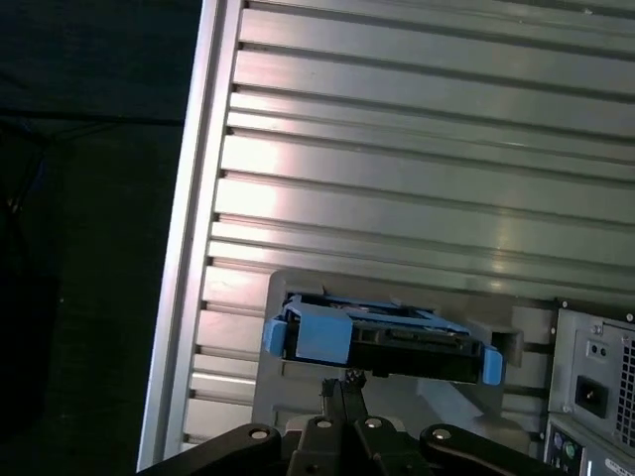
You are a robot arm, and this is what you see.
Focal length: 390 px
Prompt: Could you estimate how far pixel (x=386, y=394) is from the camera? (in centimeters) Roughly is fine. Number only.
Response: 34

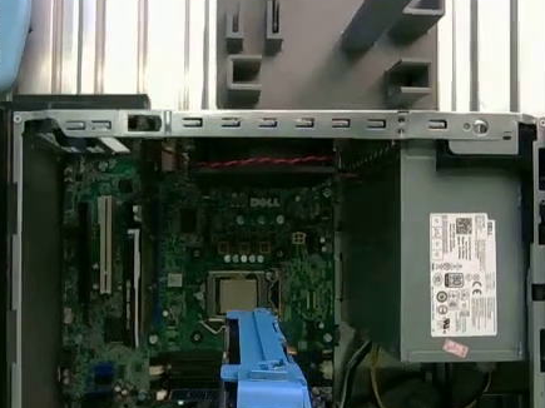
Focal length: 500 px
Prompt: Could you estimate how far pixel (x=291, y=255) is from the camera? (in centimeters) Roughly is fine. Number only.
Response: 45

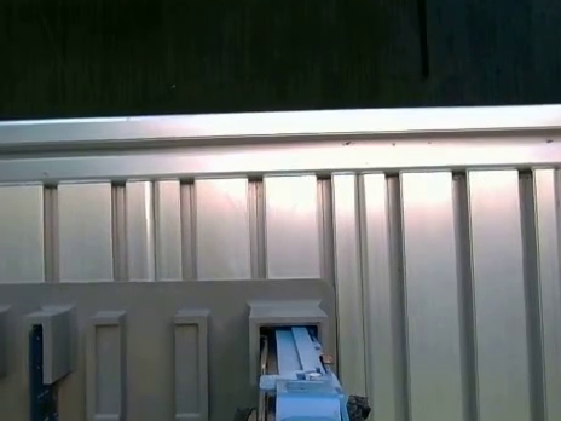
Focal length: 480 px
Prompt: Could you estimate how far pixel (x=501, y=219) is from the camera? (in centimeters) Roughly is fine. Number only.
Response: 28

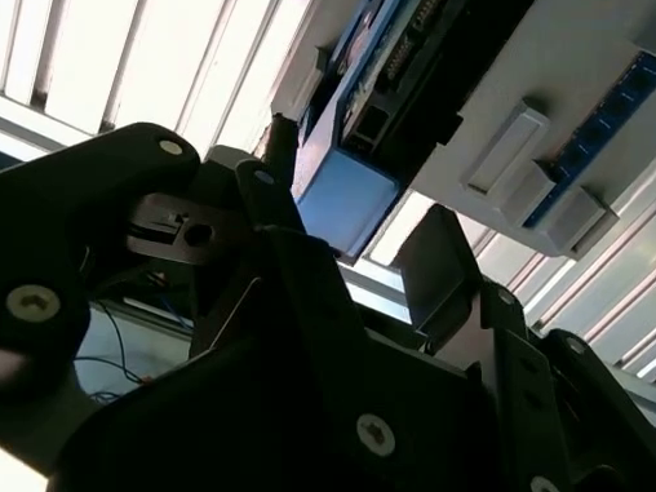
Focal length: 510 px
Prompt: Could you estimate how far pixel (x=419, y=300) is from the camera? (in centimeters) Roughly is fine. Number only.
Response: 14

